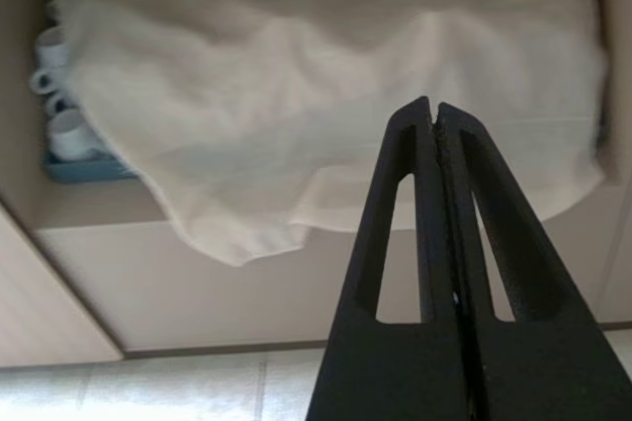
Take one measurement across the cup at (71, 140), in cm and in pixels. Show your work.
Real size ≈ 7.5 cm
Opposite edges: (53, 116), (86, 159)
Size in the image = √((86 - 53)² + (159 - 116)²) = 54 px
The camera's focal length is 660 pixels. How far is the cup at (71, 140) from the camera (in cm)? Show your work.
Distance = focal length · real size / size in the image = 660 · 7.5 / 54 = 91.7 cm
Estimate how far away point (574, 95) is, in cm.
84.2
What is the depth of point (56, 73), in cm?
90.6
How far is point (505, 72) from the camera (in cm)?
82.2
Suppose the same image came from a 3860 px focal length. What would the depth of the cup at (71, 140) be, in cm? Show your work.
Distance = focal length · real size / size in the image = 3860 · 7.5 / 54 = 536.1 cm
